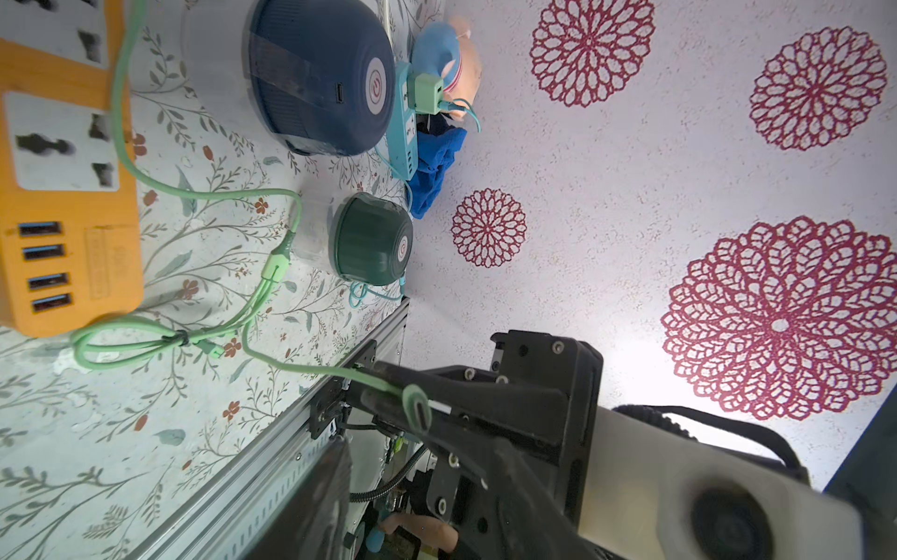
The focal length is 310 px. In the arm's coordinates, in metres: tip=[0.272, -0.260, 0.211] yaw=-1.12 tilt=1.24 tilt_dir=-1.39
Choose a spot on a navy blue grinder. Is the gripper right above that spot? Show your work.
Navy blue grinder: pixel (316, 73)
Spot straight below the gripper: (58, 308)
Gap right in the image ≈ 0.127 m
Gap up in the image ≈ 0.066 m
Image right, in the arm's axes = (cos(yaw), sin(yaw)) = (cos(-1.12), sin(-1.12)) = (0.436, -0.900)
Image up, in the arm's axes = (-sin(yaw), cos(yaw)) = (0.900, 0.436)
Move = gap right × image right + gap up × image up = 0.127 × (0.436, -0.900) + 0.066 × (0.900, 0.436) = (0.115, -0.086) m
New position = tip + move = (0.272, -0.260) + (0.115, -0.086) = (0.387, -0.346) m
Distance to move = √(0.115² + (-0.086)²) = 0.144 m
Lined up (within 0.02 m)? 0.144 ≥ 0.02, so no
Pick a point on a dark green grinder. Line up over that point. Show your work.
Dark green grinder: pixel (370, 238)
Spot straight below the gripper: (58, 308)
Gap right in the image ≈ 0.175 m
Gap up in the image ≈ -0.068 m, ignoring height (the point only appears above the landing spot because of the viewpoint)
Image right, in the arm's axes = (cos(yaw), sin(yaw)) = (cos(-1.12), sin(-1.12)) = (0.436, -0.900)
Image up, in the arm's axes = (-sin(yaw), cos(yaw)) = (0.900, 0.436)
Move = gap right × image right + gap up × image up = 0.175 × (0.436, -0.900) + (-0.068) × (0.900, 0.436) = (0.015, -0.187) m
New position = tip + move = (0.272, -0.260) + (0.015, -0.187) = (0.287, -0.447) m
Distance to move = √(0.015² + (-0.187)²) = 0.188 m
Lined up to begin with (within 0.02 m)? 0.188 ≥ 0.02, so no
